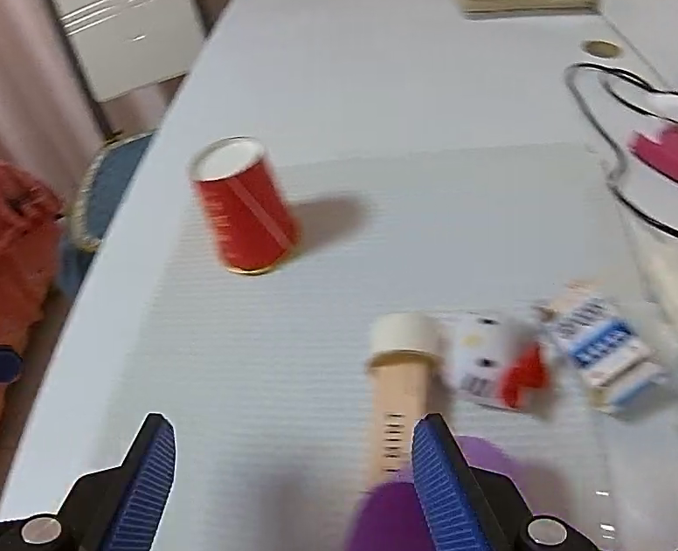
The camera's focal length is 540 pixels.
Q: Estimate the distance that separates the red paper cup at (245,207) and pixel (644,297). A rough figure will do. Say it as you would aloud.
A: two hundred seventy-one millimetres
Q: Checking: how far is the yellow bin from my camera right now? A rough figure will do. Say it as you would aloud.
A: no yellow bin in view
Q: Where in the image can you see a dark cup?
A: not in frame
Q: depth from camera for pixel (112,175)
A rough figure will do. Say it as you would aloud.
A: one thousand one hundred twenty-six millimetres
